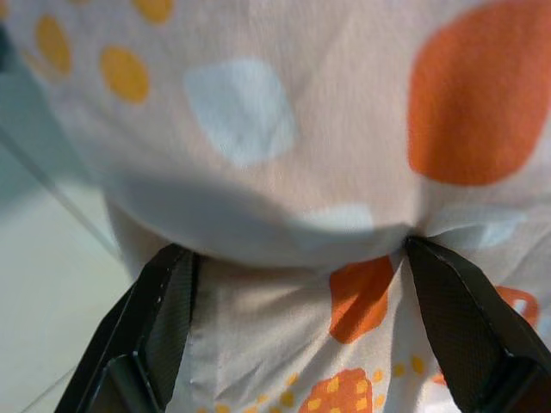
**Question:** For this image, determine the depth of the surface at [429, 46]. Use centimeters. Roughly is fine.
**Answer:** 7 cm

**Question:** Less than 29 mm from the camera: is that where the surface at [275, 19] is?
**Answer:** no

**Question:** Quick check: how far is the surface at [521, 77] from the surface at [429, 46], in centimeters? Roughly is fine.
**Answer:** 2 cm

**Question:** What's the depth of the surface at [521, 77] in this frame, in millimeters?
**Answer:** 71 mm

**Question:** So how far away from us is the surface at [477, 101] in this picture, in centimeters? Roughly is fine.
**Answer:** 7 cm

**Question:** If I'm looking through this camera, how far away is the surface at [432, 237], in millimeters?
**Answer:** 101 mm

